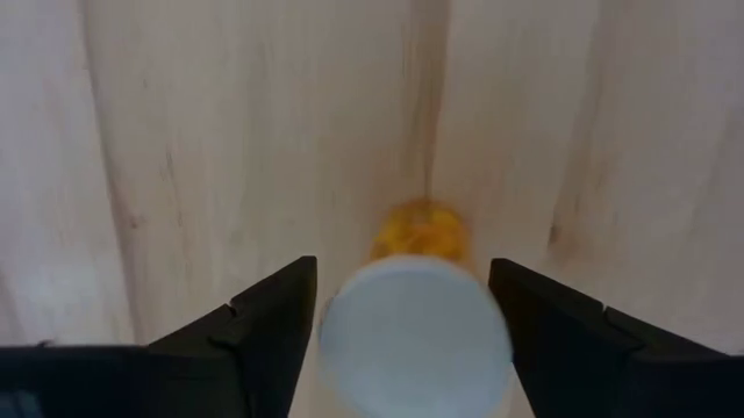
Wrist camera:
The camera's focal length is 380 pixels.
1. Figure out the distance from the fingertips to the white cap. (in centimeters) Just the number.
2.9
